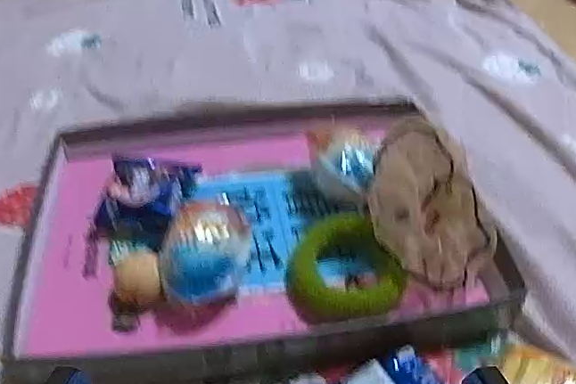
Operator: If the brown cookie pack shifted slightly right in the frame, would the horizontal distance between the brown cookie pack and the blue wrapper shrink?
Robot: No.
Operator: Sweeping your gaze from the left side of the picture, which of the brown cookie pack or the blue wrapper would you notice later?
Robot: The brown cookie pack.
